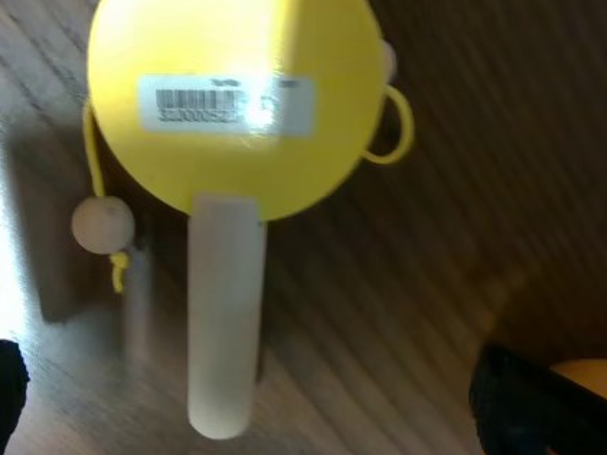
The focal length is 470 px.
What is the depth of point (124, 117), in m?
0.081
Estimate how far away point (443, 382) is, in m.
0.122
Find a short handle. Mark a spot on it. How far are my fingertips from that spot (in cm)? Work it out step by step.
Where the fingertips would meet: pixel (237, 367), depth ≈ 9.5 cm
Short handle: pixel (227, 225), depth ≈ 8.7 cm
Ahead = object depth - fingertip depth = 8.7 - 9.5 = -0.8 cm
Right of the fingertips ≈ -0.2 cm
Down from the fingertips ≈ -2.9 cm
Straight-line distance = sqrt(ahead^2 + right^2 + down^2) = sqrt((-0.8)^2 + (-0.2)^2 + (-2.9)^2) = 3.0 cm
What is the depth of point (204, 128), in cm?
8.0
